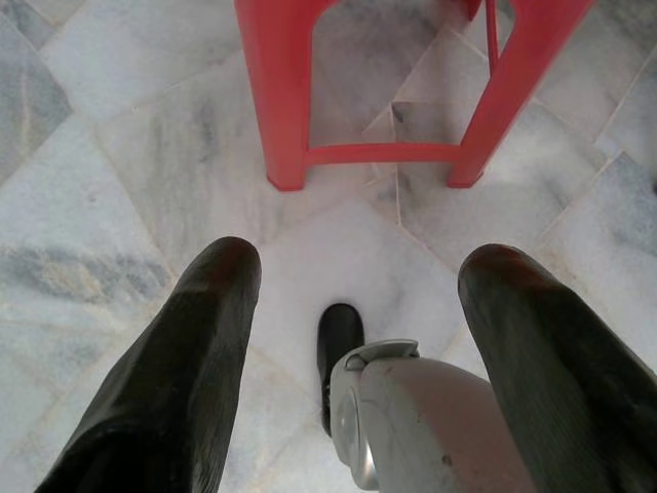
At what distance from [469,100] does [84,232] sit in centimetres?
66.7

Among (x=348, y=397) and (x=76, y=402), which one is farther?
(x=76, y=402)

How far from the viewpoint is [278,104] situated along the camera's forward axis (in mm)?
411

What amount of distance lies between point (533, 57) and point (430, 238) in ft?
1.127

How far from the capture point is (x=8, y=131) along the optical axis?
0.698 metres

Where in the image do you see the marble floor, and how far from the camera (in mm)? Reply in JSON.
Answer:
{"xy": [123, 185], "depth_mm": 681}

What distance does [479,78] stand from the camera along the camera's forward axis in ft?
2.278

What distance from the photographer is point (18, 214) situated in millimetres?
680

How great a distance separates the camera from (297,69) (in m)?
0.359

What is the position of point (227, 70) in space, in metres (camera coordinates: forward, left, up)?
(0.700, 0.175, 0.302)

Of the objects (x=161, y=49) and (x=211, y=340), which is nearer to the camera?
(x=211, y=340)

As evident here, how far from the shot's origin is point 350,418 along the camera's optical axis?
296 mm

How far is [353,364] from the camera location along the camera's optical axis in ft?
1.034

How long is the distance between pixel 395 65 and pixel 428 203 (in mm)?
243

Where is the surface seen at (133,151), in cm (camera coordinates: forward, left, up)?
(68.7, 32.6, 16.2)

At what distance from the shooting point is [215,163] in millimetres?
680

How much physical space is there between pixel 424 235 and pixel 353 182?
0.462 feet
